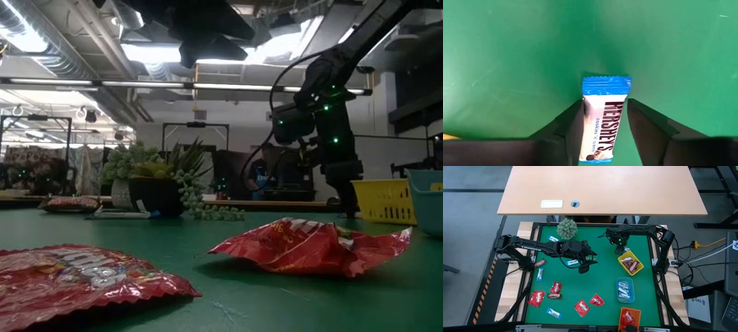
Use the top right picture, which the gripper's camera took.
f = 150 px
Q: Q: in the end effector's frame, how should the end effector translate to align with the blue-and-white candy near (605,121), in centimeters?
A: To aim the arm at the blue-and-white candy near (605,121), jog it 0.0cm to the right and 0.5cm down.
Q: How far into the scene is the blue-and-white candy near (605,121), counting from the camera, in centimeters?
A: Relative to the camera, the blue-and-white candy near (605,121) sits at a depth of 10.4cm.
